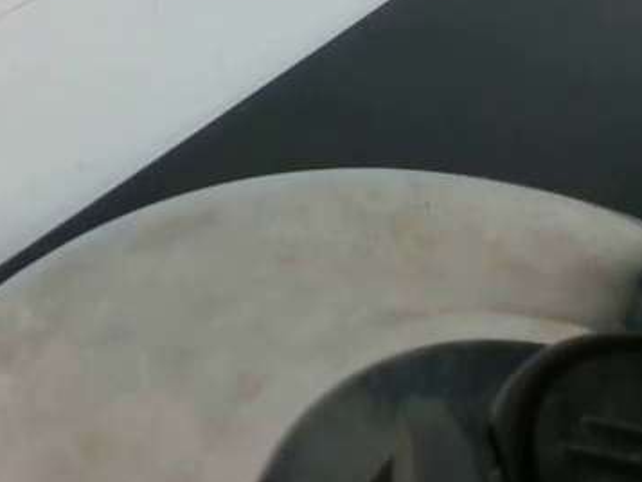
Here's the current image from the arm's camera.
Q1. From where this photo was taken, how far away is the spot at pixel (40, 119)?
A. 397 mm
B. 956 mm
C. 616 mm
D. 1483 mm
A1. A. 397 mm

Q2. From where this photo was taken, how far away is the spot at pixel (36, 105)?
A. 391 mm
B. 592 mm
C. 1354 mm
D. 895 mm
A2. A. 391 mm

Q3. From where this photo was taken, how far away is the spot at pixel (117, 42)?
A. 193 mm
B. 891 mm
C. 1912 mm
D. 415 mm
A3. D. 415 mm

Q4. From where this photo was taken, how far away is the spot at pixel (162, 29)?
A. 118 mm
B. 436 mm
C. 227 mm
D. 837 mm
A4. B. 436 mm

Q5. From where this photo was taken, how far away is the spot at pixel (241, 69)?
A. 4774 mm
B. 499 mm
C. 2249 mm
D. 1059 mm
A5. B. 499 mm

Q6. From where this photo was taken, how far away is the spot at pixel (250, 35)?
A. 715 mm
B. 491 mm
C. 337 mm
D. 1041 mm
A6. B. 491 mm

